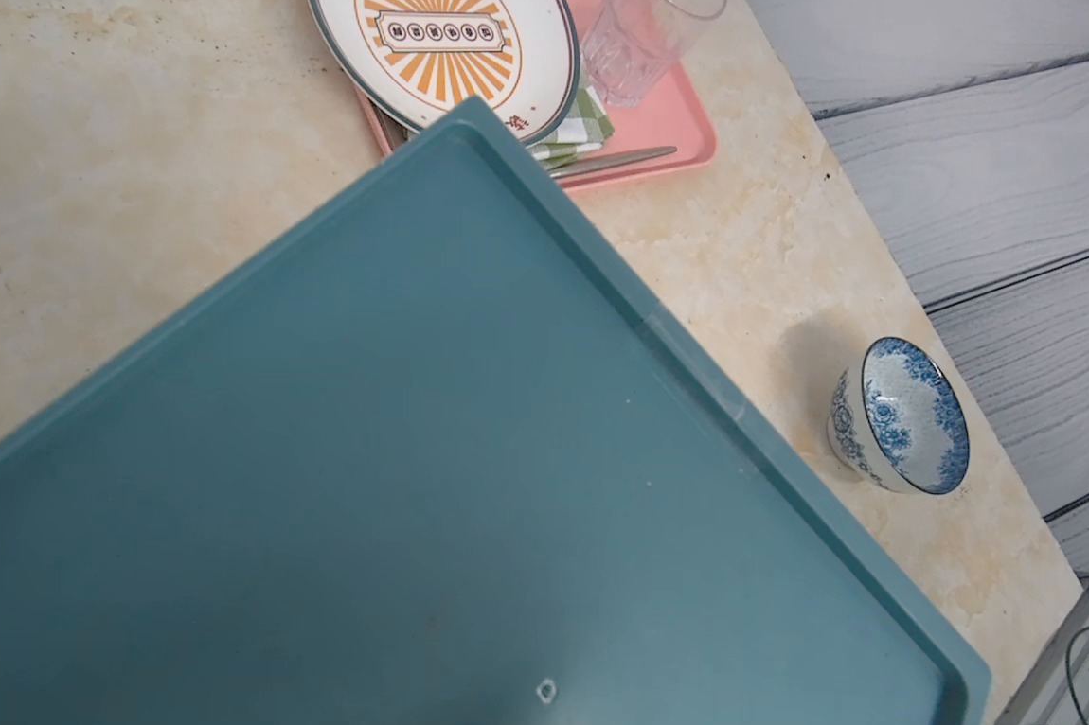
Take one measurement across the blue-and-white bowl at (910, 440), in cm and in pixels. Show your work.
Physical size ≈ 12.1 cm
Opposite edges: (847, 370), (960, 483)
Apparent size = sqrt((960 - 847)^2 + (483 - 370)^2) = 160 px
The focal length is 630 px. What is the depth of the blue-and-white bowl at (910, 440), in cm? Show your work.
Depth = focal length * physical size / apparent size = 630 * 12.1 / 160 = 47.6 cm
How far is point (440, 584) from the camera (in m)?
0.134
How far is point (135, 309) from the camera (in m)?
0.330
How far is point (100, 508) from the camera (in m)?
0.118
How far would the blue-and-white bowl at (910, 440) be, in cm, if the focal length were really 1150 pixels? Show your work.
Depth = focal length * physical size / apparent size = 1150 * 12.1 / 160 = 87.0 cm
